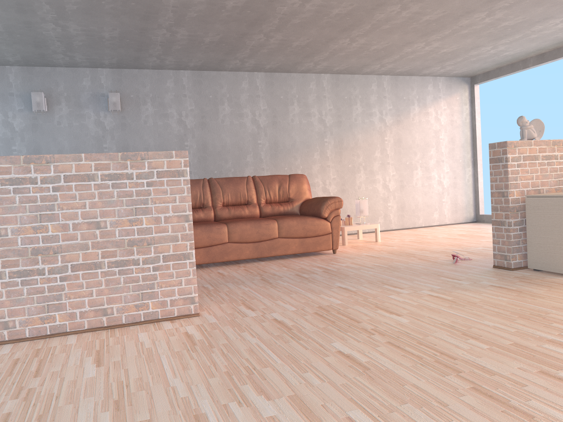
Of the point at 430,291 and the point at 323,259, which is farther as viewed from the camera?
the point at 323,259

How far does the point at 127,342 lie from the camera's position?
264cm

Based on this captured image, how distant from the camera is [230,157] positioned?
6898 millimetres

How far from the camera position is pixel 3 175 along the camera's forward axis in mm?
2726

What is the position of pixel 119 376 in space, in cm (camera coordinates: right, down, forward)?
(-71, 73, 215)

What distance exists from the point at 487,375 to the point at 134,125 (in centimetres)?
559

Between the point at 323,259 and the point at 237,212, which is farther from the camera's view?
the point at 237,212

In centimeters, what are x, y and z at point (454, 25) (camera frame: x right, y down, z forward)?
(191, -205, 538)

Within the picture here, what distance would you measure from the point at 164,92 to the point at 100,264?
164 inches

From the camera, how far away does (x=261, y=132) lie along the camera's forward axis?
23.1 feet

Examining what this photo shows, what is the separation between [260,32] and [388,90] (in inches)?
124

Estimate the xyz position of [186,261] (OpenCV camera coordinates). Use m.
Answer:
(-0.60, 0.32, 3.08)

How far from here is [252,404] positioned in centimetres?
179

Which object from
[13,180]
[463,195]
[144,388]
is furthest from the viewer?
[463,195]

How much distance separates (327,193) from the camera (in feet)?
24.4

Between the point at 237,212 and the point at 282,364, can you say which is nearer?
the point at 282,364

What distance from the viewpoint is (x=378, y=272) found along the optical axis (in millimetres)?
4270

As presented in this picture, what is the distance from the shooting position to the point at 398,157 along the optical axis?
7.83 m

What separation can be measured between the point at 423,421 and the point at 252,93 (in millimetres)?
5962

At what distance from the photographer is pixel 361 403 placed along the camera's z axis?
1.74m

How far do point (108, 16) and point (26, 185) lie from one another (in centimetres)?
241

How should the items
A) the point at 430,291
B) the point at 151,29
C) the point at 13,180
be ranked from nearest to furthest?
the point at 13,180 → the point at 430,291 → the point at 151,29

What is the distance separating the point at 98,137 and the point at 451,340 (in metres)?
5.31
